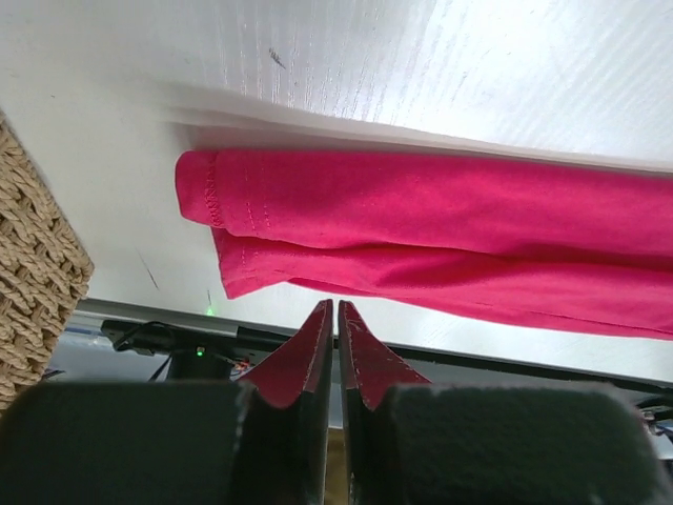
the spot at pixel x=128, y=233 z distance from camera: 10.0 in.
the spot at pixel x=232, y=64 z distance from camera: 5.7 in.
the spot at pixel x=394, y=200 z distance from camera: 6.8 in.
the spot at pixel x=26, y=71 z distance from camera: 6.1 in.
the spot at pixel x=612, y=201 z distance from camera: 7.0 in.
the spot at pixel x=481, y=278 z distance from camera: 8.2 in.
